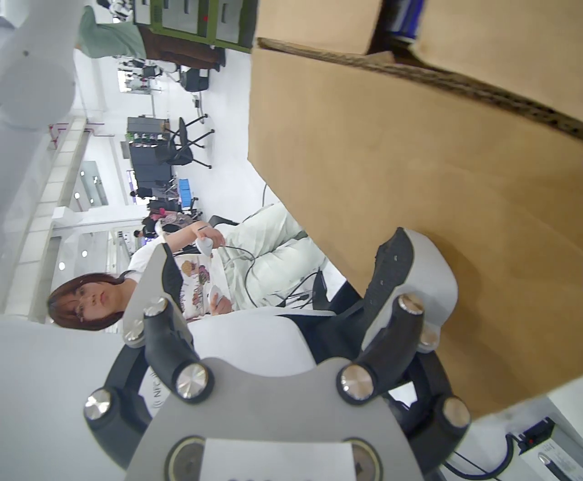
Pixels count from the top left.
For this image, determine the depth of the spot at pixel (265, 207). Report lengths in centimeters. 91.4 cm
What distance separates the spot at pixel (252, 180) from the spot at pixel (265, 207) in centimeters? 128.3 cm
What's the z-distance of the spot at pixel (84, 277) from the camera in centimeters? 80.7 cm
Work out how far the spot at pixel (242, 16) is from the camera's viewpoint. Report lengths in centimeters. 133.6 cm
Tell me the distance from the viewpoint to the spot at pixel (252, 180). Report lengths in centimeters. 210.7 cm
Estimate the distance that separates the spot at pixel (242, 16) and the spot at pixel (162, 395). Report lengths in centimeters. 196.6 cm
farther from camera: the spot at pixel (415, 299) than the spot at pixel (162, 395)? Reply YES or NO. NO
